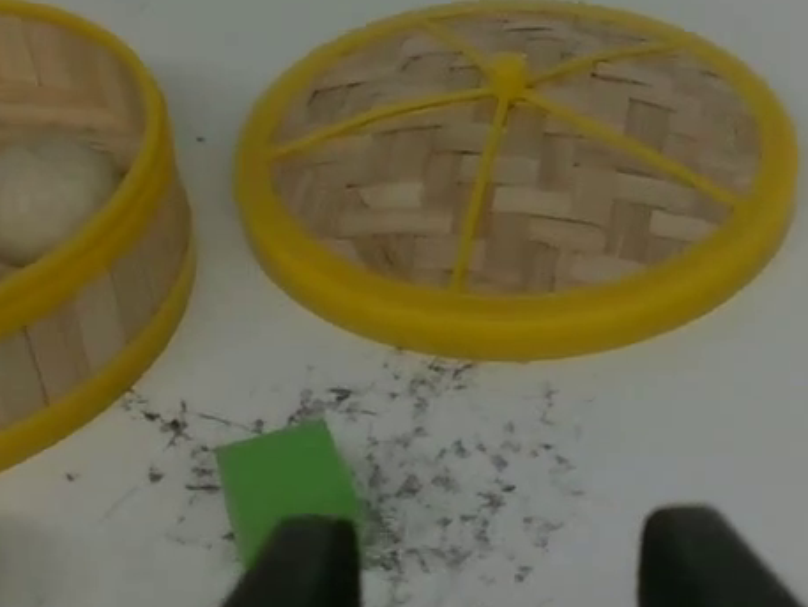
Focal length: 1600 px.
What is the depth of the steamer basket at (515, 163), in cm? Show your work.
Actual size: about 21.1 cm
Edges: (237, 179), (794, 179)
Size in the image = 794 - 237 = 557 px
Distance from the camera = focal length * actual size / size in the image = 1600 * 21.1 / 557 = 60.6 cm
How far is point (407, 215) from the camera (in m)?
0.582
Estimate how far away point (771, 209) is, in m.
0.583
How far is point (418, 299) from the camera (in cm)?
55.3
